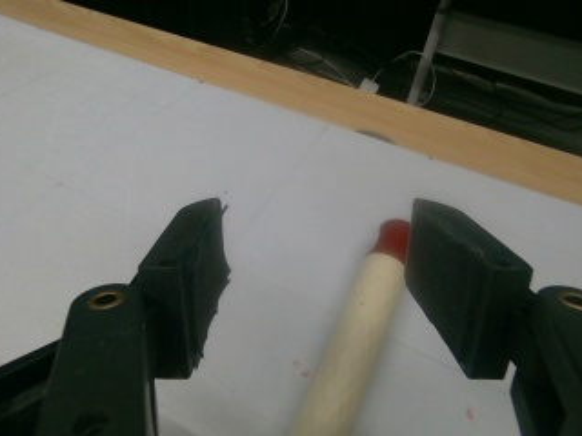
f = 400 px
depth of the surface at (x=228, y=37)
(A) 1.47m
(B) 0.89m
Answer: (A)
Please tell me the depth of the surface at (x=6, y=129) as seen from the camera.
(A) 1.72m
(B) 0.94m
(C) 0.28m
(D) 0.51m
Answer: (C)
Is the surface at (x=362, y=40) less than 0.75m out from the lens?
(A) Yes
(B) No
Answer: (B)
